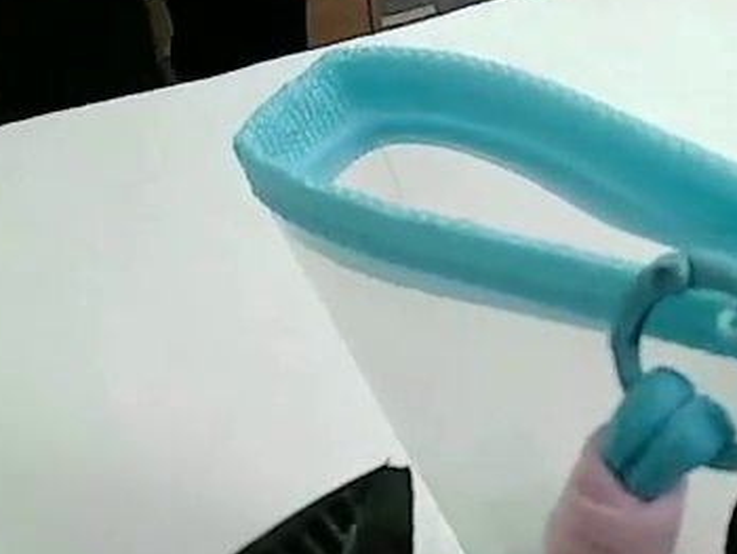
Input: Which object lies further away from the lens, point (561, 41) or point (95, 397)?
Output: Point (561, 41)
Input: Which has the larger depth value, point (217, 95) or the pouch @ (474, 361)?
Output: Point (217, 95)
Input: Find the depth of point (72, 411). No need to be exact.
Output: 320 mm
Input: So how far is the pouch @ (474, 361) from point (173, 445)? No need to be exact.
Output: 102 mm
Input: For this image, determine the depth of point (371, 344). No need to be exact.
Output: 326 mm
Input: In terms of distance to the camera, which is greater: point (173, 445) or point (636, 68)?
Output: Point (636, 68)
